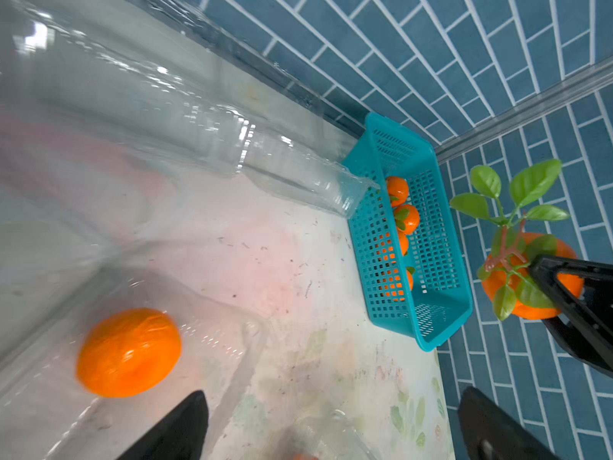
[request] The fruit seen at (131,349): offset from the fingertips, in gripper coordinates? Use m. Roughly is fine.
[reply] 0.14 meters left, 0.05 meters down, 0.07 meters forward.
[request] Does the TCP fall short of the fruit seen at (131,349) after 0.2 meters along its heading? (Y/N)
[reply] N.
